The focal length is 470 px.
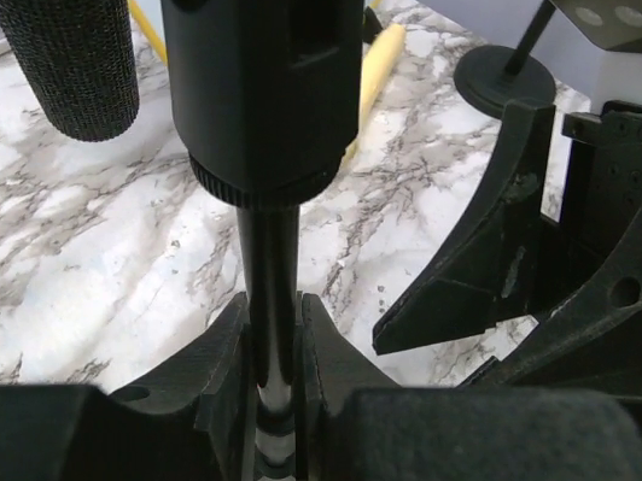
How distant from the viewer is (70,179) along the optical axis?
0.389 metres

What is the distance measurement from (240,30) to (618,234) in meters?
0.162

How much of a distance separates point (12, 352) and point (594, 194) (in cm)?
34.8

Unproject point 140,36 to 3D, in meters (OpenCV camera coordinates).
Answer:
(-0.195, -0.220, 0.500)

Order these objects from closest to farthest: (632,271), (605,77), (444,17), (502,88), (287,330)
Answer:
(287,330)
(632,271)
(605,77)
(502,88)
(444,17)

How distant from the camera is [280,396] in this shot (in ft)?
0.401

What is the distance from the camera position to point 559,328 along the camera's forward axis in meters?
0.146

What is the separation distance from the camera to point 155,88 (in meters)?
0.461

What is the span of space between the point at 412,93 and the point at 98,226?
0.343 m

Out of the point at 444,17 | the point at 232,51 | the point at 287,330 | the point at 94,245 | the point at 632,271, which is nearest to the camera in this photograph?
the point at 232,51

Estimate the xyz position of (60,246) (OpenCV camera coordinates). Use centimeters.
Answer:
(-20.1, 0.5, 35.4)

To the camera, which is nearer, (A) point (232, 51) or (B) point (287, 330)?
(A) point (232, 51)

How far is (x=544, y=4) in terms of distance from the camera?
0.455 m

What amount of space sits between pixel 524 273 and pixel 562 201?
0.035 m

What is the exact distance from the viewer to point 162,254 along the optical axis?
36.3 centimetres

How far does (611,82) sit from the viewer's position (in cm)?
18.0

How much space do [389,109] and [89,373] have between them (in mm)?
368

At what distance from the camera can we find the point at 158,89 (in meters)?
0.460

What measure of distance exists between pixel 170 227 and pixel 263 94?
12.97 inches

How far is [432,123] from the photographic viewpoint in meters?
0.491

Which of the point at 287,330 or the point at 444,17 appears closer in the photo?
the point at 287,330

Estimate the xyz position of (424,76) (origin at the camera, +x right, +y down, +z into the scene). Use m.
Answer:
(0.114, -0.182, 0.530)

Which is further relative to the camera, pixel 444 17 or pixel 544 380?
pixel 444 17
